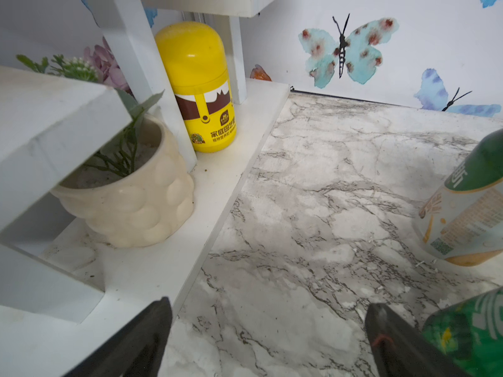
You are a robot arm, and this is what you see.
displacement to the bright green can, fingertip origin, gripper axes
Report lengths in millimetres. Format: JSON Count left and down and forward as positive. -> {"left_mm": -115, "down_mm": 14, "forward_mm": 2}
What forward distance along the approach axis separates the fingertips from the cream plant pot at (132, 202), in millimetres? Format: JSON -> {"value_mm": 75}
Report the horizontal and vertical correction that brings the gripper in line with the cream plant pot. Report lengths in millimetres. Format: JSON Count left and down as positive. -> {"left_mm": 100, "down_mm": -10}
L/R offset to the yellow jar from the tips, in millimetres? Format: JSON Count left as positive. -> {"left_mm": 70}
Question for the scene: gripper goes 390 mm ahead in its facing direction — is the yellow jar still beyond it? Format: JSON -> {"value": false}
